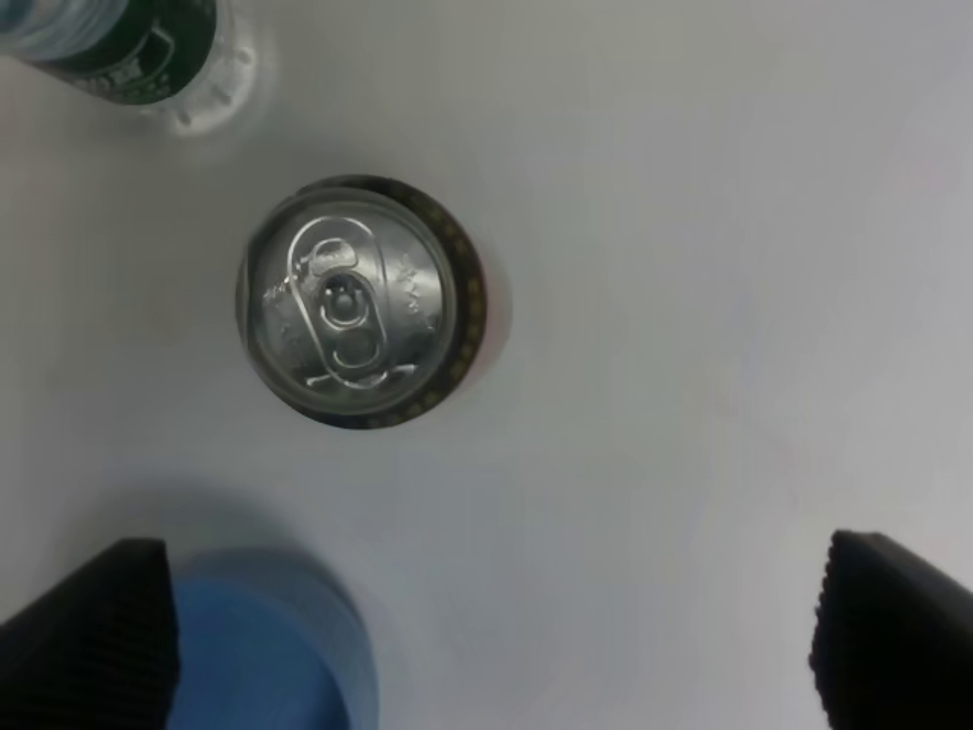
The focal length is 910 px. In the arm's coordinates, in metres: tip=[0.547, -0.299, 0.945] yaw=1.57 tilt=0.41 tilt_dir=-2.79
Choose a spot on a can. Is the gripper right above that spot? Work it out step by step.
Can: pixel (362, 288)
Going straight down, the gripper lands at: (583, 449)
Error right in the image ≈ -0.047 m
Error up in the image ≈ 0.049 m
Image right, in the arm's axes = (cos(yaw), sin(yaw)) = (cos(1.57), sin(1.57)) = (0.001, 1.000)
Image up, in the arm's axes = (-sin(yaw), cos(yaw)) = (-1.000, 0.001)
Move = error right * image right + error up * image up = -0.047 * (0.001, 1.000) + 0.049 * (-1.000, 0.001) = (-0.049, -0.047) m
Target = tip + move = (0.547, -0.299) + (-0.049, -0.047) = (0.498, -0.346) m
Distance to move = sqrt((-0.049)^2 + (-0.047)^2) = 0.068 m
Lined up (within 0.02 m)? 0.068 >= 0.02, so no
